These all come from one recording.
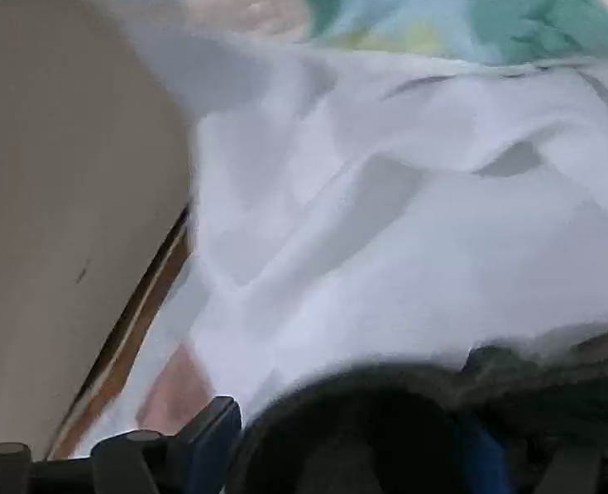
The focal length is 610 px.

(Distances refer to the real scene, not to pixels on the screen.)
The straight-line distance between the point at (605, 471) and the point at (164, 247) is 29.6 centimetres.
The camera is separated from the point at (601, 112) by 15.7 centimetres.
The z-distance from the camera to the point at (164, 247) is 34.7 centimetres.
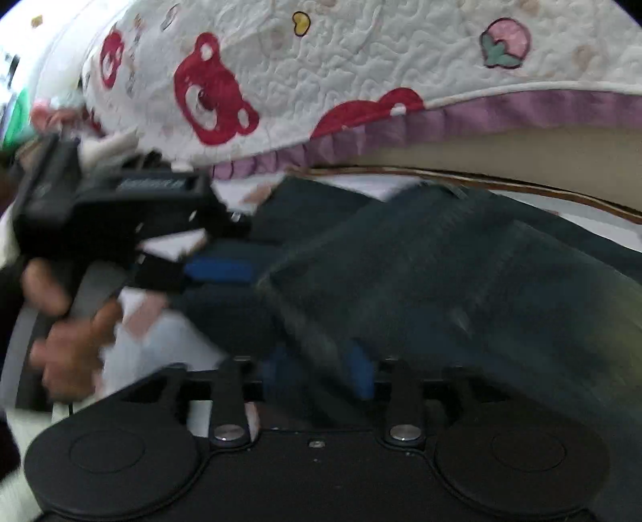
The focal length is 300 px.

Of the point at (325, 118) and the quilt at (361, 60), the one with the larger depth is the point at (325, 118).
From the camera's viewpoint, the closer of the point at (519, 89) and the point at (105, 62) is the point at (519, 89).
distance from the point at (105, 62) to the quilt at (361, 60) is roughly 84.6 centimetres
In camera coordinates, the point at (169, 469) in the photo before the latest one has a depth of 9.7 centimetres.
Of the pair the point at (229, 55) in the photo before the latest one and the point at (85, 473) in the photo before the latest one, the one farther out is the point at (229, 55) in the photo before the latest one.
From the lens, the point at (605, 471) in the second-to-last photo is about 8.0 centimetres away.
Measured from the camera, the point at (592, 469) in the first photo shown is 7.8 centimetres away.
